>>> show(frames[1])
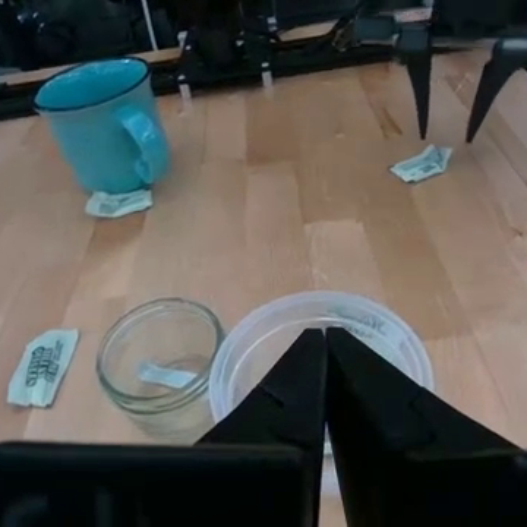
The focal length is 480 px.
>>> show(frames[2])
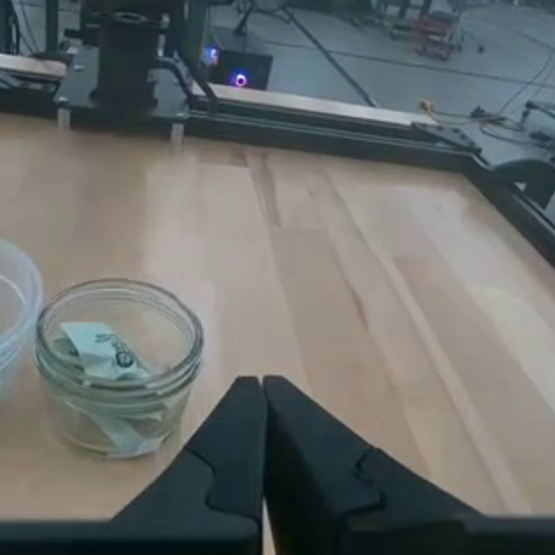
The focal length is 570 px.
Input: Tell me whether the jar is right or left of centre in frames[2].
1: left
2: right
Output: 1
